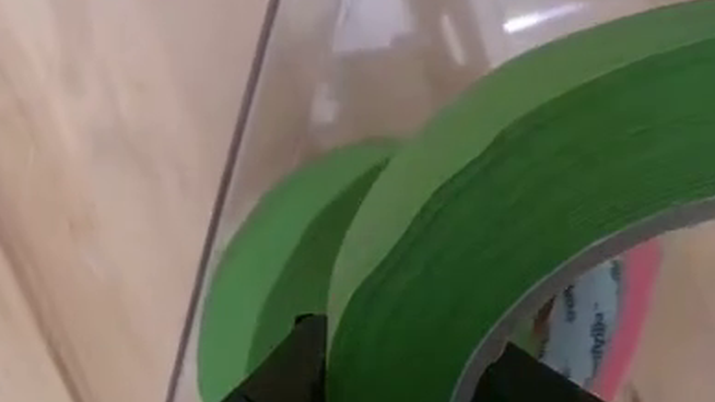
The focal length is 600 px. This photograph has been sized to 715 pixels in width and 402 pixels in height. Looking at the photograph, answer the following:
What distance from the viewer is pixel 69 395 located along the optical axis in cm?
25.1

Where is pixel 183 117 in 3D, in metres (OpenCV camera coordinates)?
(-0.067, -0.032, 0.230)

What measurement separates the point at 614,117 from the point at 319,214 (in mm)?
95

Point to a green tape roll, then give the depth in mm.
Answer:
[609,146], 73 mm

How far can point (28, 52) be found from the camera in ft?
0.741

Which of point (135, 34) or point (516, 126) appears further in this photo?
point (135, 34)

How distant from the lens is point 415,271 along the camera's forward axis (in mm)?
77

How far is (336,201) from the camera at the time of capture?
0.155m

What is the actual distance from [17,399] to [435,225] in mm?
252

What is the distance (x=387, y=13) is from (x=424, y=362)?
165 millimetres

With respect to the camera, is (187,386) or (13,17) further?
(187,386)

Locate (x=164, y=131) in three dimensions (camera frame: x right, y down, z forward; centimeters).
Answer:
(-7.5, -2.7, 23.1)

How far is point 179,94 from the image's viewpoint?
0.229m

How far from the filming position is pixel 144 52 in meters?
0.226

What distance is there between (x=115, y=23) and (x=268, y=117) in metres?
0.066

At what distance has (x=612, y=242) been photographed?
3.01 inches

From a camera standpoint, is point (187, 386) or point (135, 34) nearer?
point (135, 34)

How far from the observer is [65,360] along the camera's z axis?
24.8cm
